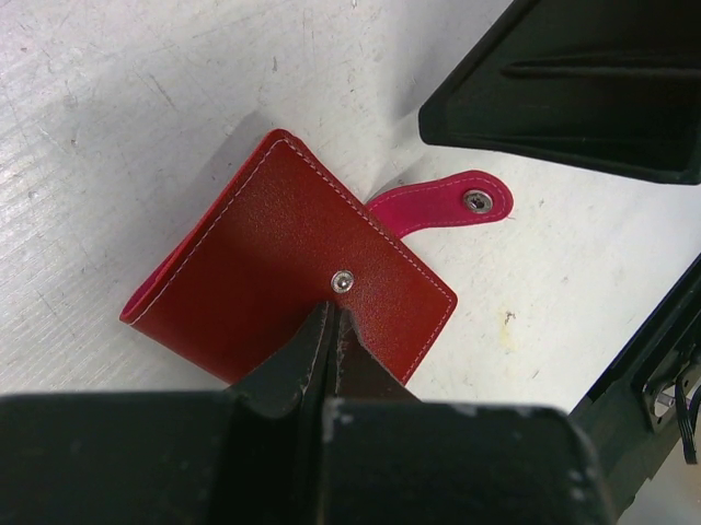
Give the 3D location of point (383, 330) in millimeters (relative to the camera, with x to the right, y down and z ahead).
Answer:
(13, 24, 162)

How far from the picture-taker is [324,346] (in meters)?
0.105

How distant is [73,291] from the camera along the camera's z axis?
12.4 cm

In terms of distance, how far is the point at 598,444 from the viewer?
0.307m

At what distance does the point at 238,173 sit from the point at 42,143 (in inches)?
2.00

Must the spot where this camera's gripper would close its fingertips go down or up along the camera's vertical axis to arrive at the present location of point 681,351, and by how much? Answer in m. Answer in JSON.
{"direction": "down", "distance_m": 0.047}

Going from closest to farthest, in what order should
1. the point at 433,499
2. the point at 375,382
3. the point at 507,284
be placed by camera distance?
the point at 433,499
the point at 375,382
the point at 507,284

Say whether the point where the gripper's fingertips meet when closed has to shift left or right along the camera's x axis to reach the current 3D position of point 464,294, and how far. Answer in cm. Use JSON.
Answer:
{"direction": "right", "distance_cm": 6.0}

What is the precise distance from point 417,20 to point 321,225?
8.8 cm

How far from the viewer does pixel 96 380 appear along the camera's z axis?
13.3 cm

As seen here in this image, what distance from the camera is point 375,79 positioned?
6.13 inches

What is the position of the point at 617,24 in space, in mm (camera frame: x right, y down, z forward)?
(64, -58, 101)

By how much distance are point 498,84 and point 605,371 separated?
246 mm

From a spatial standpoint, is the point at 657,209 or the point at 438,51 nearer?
the point at 438,51

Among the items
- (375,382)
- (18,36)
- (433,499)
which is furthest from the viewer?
(18,36)

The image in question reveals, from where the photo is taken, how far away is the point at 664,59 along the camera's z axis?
0.323ft

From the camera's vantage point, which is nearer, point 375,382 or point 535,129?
point 375,382

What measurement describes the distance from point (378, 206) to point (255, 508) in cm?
12.7

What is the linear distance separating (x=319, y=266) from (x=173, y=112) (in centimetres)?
6.4

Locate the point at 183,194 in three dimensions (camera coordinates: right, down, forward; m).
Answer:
(-0.051, -0.023, 0.133)

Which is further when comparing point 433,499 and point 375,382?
point 375,382

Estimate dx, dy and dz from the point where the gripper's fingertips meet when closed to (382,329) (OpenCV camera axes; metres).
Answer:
(0.018, 0.006, 0.013)

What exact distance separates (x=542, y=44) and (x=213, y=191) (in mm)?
103

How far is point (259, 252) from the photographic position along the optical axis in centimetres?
13.3

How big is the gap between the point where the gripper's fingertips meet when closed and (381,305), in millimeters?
20

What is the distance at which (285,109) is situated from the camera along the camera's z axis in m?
0.142

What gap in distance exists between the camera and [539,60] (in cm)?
11.4
